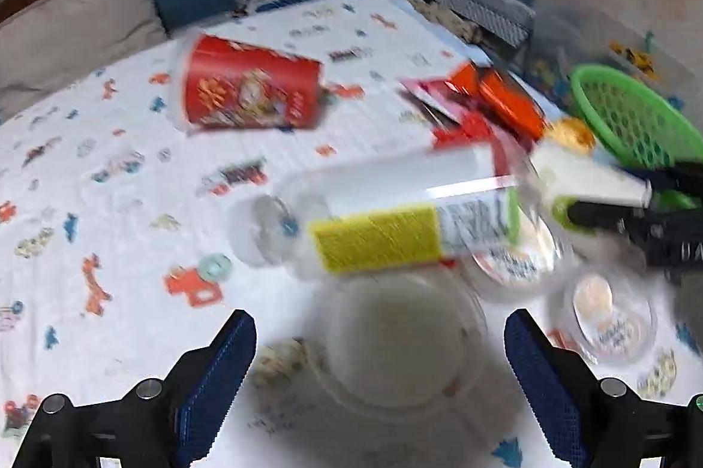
Report the longest visible dimension of the yellow label at (x=376, y=239). In cm, please. Roughly is fine. Leave out the unit.
6
Out of the cartoon-print bedsheet at (x=107, y=269) and the yellow label at (x=376, y=239), which is closer in?
yellow label
